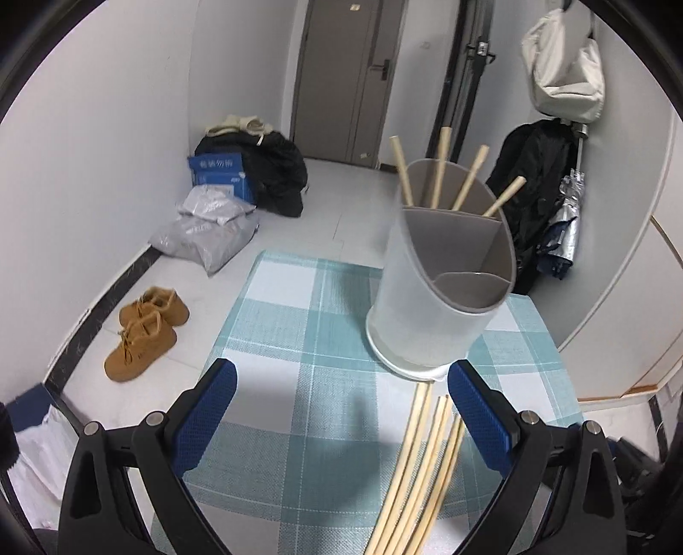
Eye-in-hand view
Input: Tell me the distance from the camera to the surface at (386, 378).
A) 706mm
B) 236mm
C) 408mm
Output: B) 236mm
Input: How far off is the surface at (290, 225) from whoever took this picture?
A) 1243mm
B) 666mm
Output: A) 1243mm
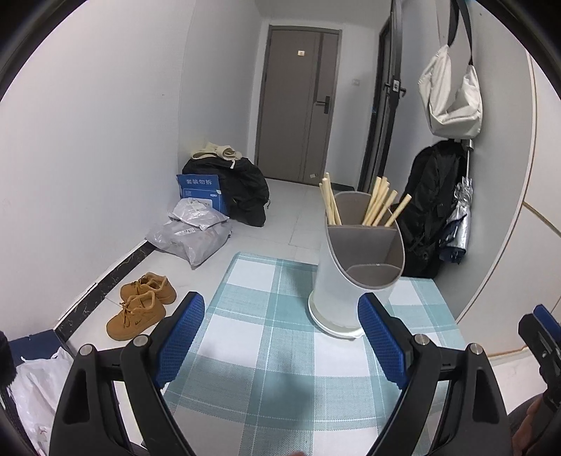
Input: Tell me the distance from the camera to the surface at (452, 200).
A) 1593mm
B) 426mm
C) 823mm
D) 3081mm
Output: B) 426mm
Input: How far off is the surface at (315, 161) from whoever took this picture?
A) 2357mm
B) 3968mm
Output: A) 2357mm
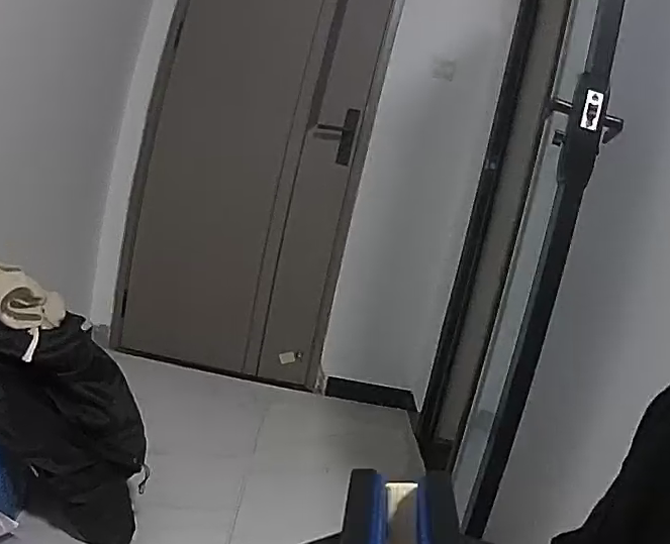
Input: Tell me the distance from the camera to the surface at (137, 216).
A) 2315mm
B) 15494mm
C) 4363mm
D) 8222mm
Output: A) 2315mm
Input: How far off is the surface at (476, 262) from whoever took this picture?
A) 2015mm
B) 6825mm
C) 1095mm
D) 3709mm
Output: A) 2015mm
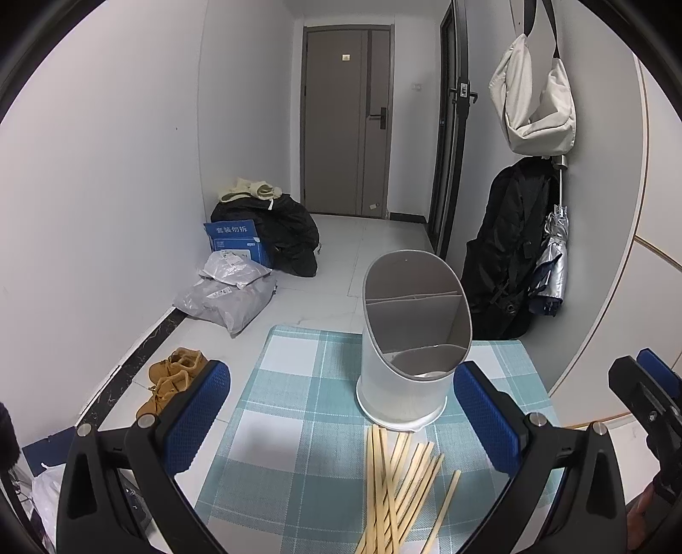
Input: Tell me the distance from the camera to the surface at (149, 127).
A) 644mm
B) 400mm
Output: A) 644mm
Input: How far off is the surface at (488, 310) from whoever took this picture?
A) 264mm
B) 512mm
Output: B) 512mm
